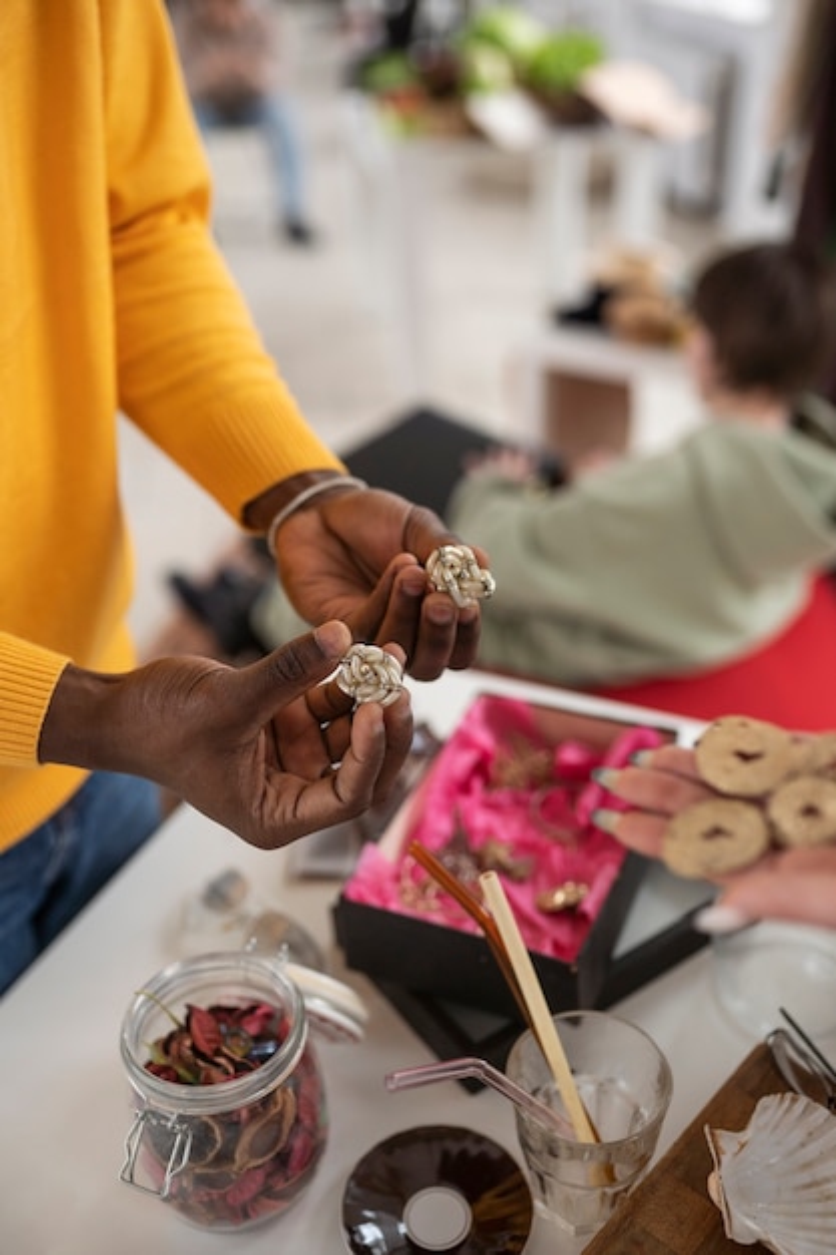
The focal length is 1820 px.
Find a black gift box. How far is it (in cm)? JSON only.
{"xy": [470, 959], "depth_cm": 99.8}
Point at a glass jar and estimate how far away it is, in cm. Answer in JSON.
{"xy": [233, 1115], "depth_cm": 89.5}
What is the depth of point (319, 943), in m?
1.100
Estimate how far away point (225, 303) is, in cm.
111.1
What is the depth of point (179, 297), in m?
1.095
